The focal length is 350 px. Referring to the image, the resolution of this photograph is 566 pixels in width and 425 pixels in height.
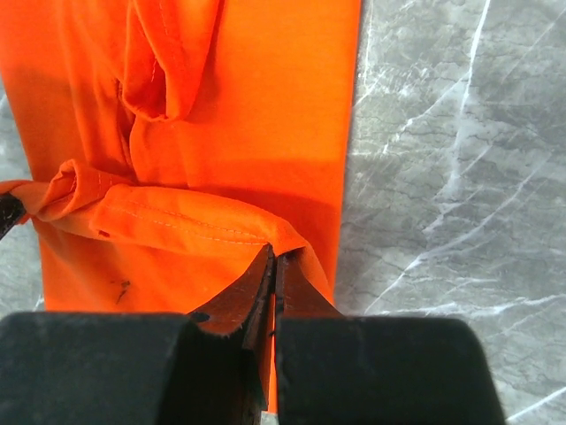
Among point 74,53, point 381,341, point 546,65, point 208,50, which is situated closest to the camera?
point 381,341

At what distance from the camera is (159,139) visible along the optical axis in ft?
0.638

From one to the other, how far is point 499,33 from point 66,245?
0.271 m

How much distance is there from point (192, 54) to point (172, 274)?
0.418ft

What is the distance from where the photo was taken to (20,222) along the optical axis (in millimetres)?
222

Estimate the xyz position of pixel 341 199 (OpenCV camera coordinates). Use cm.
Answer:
(2.7, -0.6, 18.1)

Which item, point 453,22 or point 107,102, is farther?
point 107,102

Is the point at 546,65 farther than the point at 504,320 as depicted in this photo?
No

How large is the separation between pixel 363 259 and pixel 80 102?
0.184 meters

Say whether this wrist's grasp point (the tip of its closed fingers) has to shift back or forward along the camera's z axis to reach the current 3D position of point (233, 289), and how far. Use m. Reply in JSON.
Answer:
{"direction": "back", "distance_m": 0.054}

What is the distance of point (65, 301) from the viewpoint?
24.9 cm

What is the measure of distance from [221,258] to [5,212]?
0.136m

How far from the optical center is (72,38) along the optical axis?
7.40 inches

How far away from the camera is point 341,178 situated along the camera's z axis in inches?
6.97

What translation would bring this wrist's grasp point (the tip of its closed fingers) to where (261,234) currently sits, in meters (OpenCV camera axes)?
(-0.008, -0.008, 0.014)

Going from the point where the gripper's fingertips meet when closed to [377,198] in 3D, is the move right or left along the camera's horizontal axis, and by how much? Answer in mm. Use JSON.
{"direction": "right", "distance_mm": 50}

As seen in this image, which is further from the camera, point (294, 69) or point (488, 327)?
point (488, 327)

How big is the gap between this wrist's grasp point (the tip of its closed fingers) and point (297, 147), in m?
0.059

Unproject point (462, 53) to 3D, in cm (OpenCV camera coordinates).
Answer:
(7.5, -6.8, 15.0)

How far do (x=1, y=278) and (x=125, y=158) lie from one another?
0.188m

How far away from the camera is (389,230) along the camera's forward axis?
184mm

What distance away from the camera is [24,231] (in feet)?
0.850

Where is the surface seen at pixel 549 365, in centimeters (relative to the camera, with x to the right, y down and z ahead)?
(13.9, 8.2, 18.4)

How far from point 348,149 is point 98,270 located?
180mm

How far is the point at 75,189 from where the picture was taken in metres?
0.193

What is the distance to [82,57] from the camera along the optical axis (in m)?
0.191

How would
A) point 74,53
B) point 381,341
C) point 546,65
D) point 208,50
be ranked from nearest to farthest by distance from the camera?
point 381,341
point 546,65
point 208,50
point 74,53
